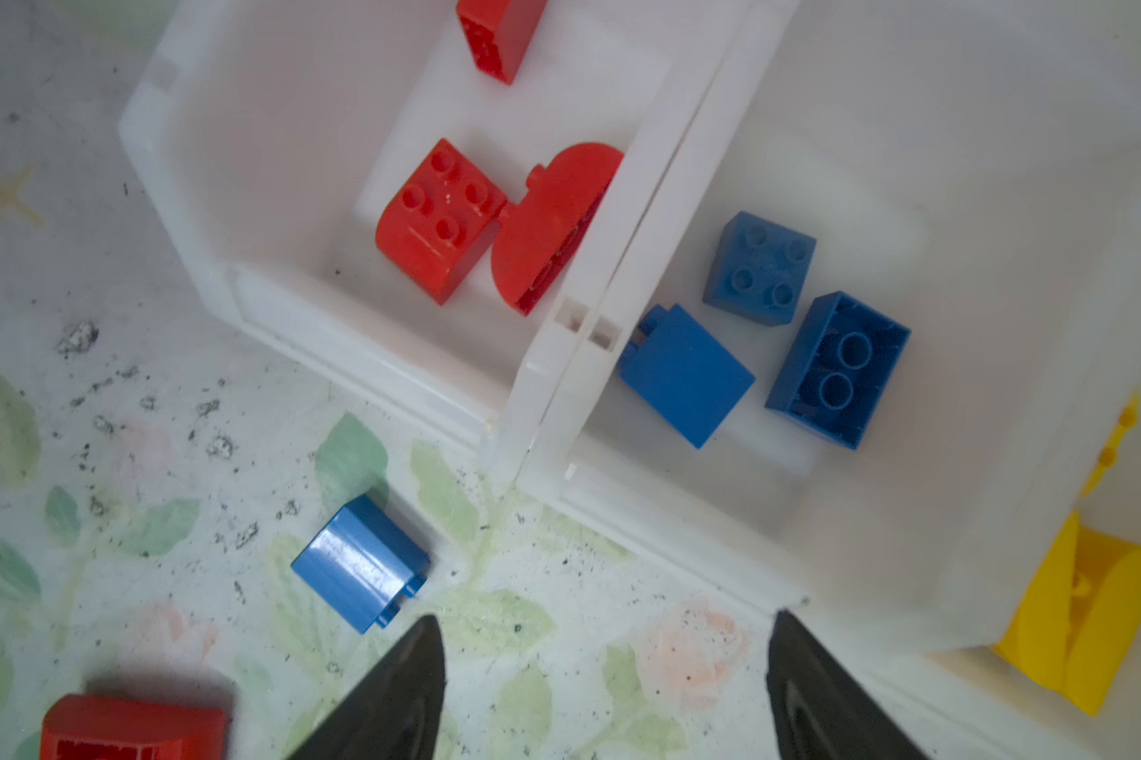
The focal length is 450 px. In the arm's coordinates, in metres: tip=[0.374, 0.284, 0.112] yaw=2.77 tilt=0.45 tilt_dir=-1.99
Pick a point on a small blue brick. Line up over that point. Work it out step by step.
Small blue brick: pixel (678, 369)
Spot straight below the gripper: (605, 522)
Offset right in the picture ≈ 0.025 m
Offset up in the picture ≈ 0.051 m
Picture right, in the arm's axes = (cos(yaw), sin(yaw)) = (cos(2.77), sin(2.77)) = (-0.932, 0.363)
Picture up, in the arm's axes = (-sin(yaw), cos(yaw)) = (-0.363, -0.932)
Move = offset right × picture right + offset up × picture up = 0.025 × (-0.932, 0.363) + 0.051 × (-0.363, -0.932) = (-0.042, -0.038) m
Target = tip + move = (0.374, 0.284) + (-0.042, -0.038) = (0.332, 0.246) m
Length of the move = √((-0.042)² + (-0.038)²) = 0.057 m
Lined up to begin with (within 0.02 m)? 0.057 ≥ 0.02, so no
